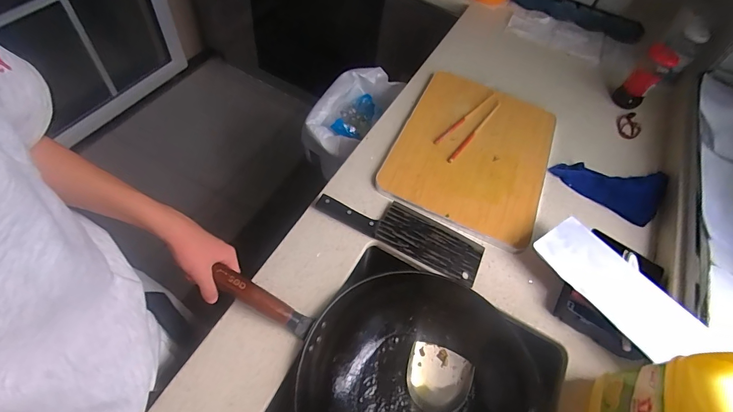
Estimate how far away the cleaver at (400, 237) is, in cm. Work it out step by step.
Endpoints: (322, 194), (476, 275)
True span ≈ 30.3 cm
Span in pixels = sqrt((476 - 322)^2 + (275 - 194)^2) = 174 px
Focal length ≈ 370 px
Depth = focal length * true span / span in pixels = 370 * 30.3 / 174 = 64.4 cm
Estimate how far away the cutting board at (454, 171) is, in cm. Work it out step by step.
Endpoints: (389, 149), (536, 217)
True span ≈ 33.5 cm
Span in pixels = sqrt((536 - 389)^2 + (217 - 149)^2) = 162 px
Depth = focal length * true span / span in pixels = 370 * 33.5 / 162 = 76.5 cm
